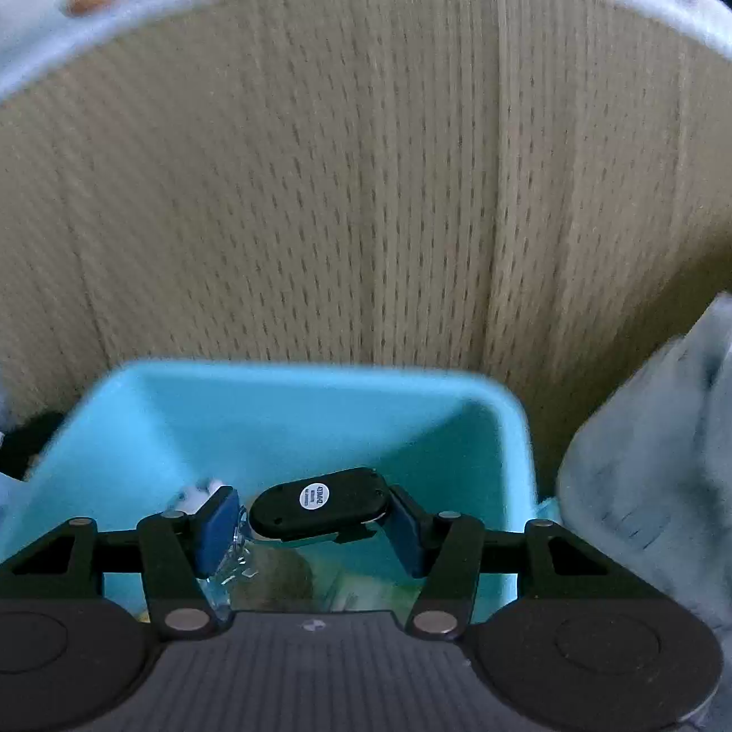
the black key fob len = 4.4 centimetres.
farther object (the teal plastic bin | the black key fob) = The teal plastic bin.
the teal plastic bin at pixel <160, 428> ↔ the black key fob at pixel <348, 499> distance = 20.8 centimetres.
